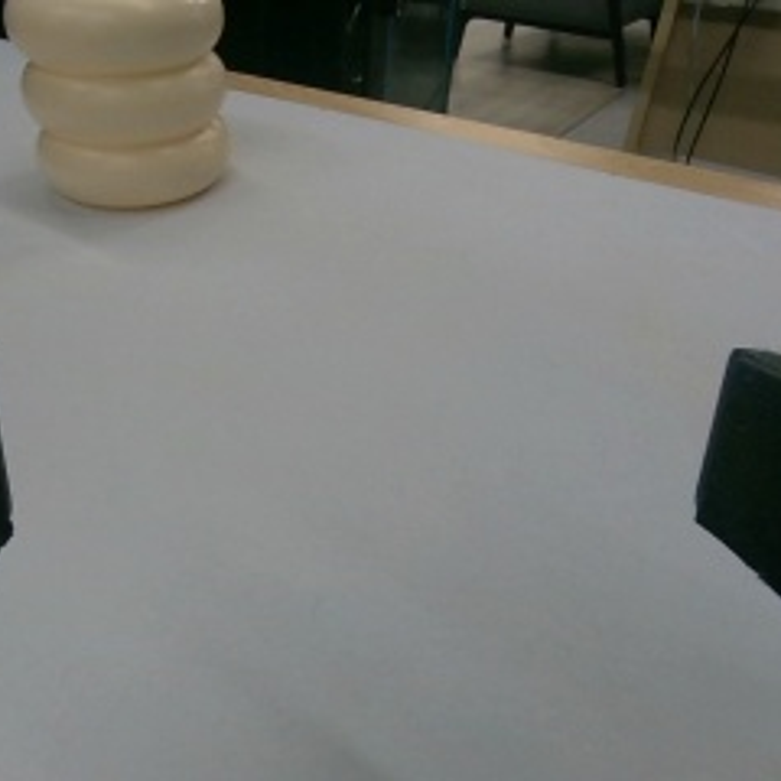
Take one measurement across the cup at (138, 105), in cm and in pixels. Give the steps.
Real size ≈ 9.3 cm
Endpoints: (27, 105), (219, 105)
Size in the image = 219 - 27 = 192 px
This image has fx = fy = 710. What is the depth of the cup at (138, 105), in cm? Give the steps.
Depth = focal length * real size / size in the image = 710 * 9.3 / 192 = 34.4 cm
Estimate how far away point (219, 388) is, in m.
0.248
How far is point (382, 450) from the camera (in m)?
0.223
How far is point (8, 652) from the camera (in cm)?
16.9
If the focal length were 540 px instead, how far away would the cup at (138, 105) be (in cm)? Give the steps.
Depth = focal length * real size / size in the image = 540 * 9.3 / 192 = 26.2 cm
